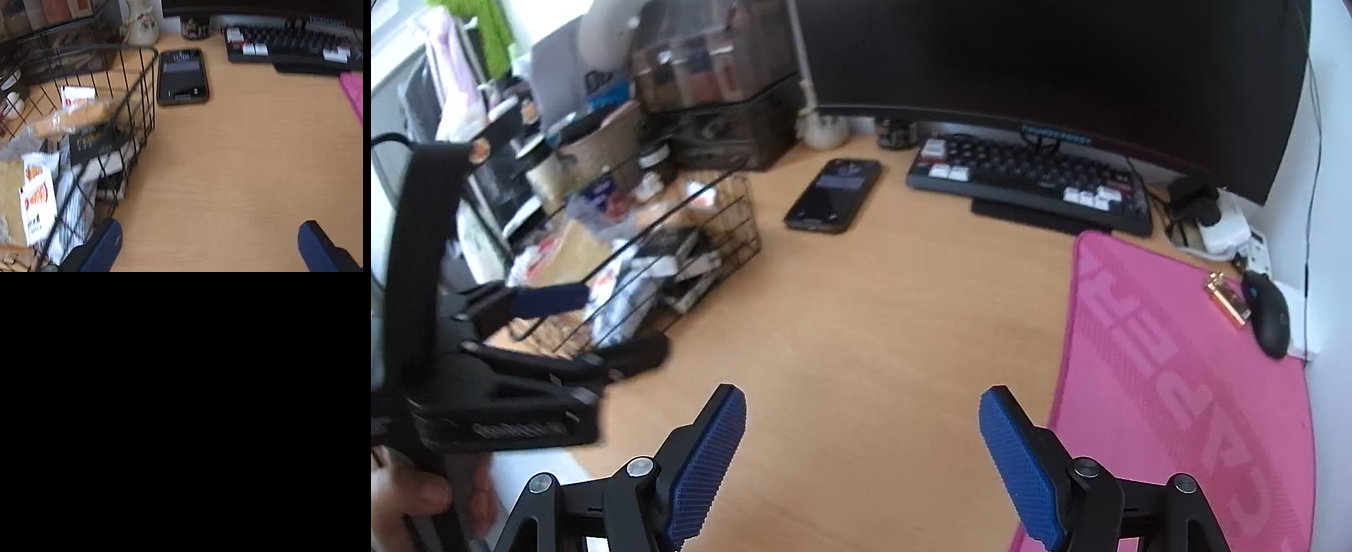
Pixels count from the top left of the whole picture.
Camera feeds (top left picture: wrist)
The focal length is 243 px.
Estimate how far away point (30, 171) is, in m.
0.209
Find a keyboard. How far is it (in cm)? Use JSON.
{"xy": [294, 51], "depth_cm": 41.0}
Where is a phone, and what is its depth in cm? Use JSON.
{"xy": [183, 77], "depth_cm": 37.7}
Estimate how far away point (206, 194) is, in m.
0.266
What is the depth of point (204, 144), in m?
0.308
